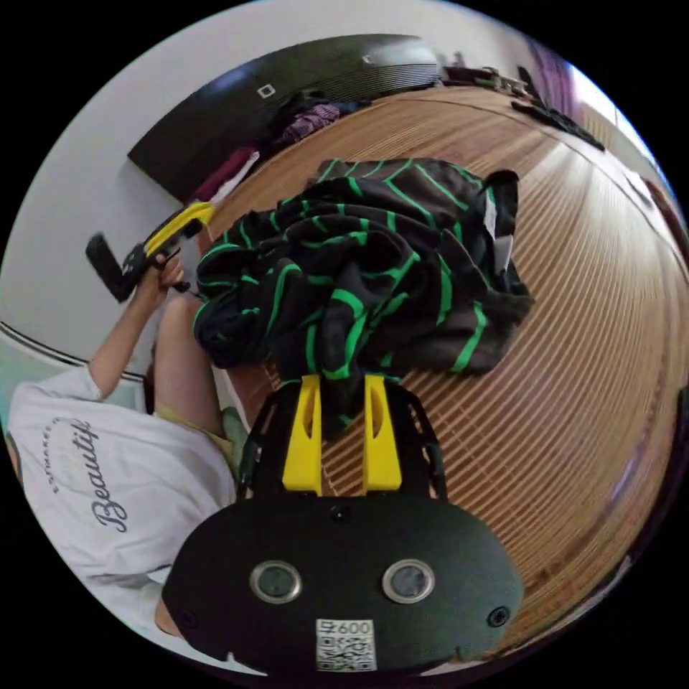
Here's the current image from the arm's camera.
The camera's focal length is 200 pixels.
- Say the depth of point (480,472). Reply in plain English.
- Depth: 4.6 in.
